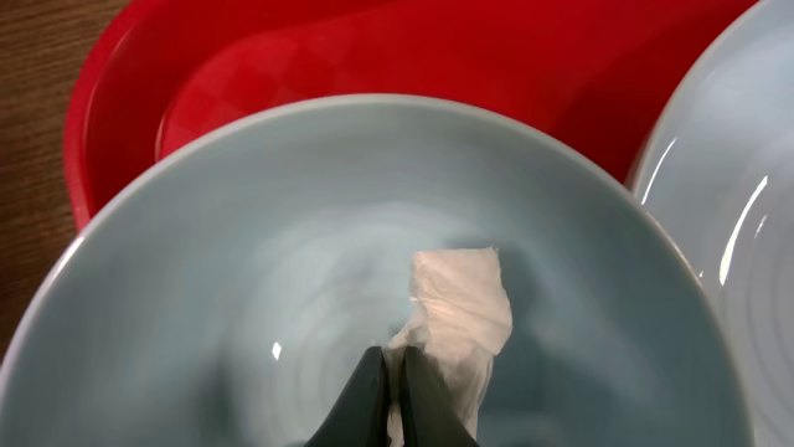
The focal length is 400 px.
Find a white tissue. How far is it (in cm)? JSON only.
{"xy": [459, 327], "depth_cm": 10.7}
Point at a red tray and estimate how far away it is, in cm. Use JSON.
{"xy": [575, 63], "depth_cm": 12.2}
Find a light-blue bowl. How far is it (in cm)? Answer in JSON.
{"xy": [221, 293], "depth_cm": 10.3}
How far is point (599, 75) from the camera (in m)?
0.122
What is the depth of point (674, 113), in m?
0.110
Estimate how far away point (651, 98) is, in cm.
12.2
